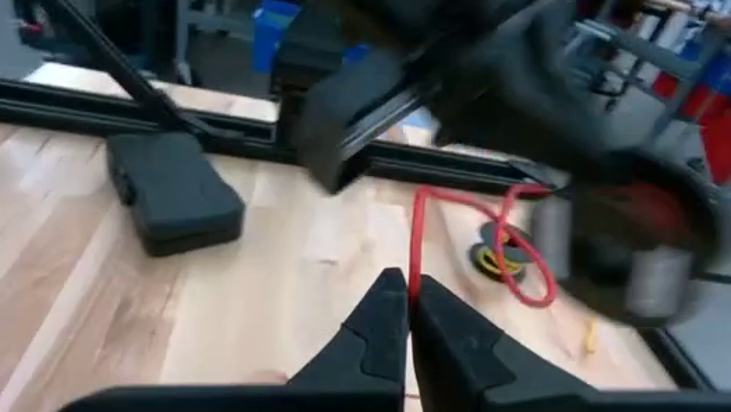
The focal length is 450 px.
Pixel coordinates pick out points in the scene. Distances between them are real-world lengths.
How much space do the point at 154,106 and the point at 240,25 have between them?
2209 millimetres

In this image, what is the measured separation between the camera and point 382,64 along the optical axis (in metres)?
0.16

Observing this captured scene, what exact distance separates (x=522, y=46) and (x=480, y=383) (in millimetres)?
158

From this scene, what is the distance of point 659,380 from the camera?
1.369ft

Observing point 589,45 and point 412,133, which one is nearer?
point 412,133

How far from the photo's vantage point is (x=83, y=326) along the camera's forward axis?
0.32m

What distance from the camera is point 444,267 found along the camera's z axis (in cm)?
47.8

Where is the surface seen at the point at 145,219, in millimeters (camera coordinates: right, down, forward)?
(-184, 12, 377)

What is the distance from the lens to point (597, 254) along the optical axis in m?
0.18

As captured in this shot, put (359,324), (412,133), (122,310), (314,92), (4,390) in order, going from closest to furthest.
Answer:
(359,324) → (314,92) → (4,390) → (122,310) → (412,133)

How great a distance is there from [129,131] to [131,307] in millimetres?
255

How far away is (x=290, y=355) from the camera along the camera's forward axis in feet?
1.13

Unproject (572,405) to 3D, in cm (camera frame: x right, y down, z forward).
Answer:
(1.8, 1.8, 3.9)

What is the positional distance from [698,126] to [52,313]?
339.2 cm

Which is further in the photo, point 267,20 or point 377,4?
point 267,20

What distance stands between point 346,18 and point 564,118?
105 millimetres

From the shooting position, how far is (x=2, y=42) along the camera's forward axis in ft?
6.98

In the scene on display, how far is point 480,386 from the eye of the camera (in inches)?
2.36

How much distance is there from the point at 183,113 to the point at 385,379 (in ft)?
1.77

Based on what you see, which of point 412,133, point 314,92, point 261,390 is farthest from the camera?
point 412,133

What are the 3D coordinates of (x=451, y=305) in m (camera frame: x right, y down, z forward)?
(0.016, 0.019, 0.086)

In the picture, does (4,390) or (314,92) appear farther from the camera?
(4,390)

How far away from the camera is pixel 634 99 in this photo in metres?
3.42
